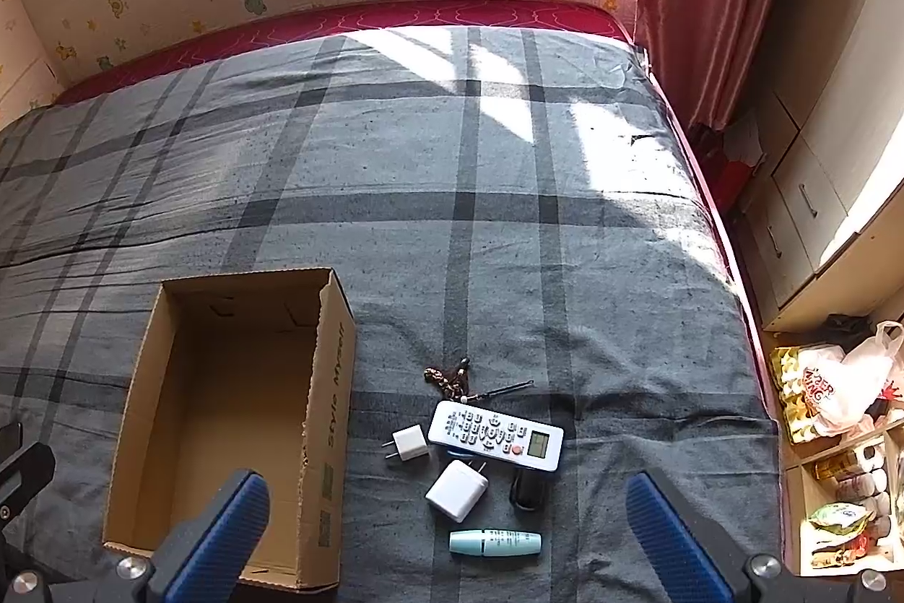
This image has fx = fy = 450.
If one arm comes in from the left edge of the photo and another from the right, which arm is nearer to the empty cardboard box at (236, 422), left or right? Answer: Left.
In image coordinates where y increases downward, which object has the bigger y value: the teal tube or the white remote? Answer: The teal tube.
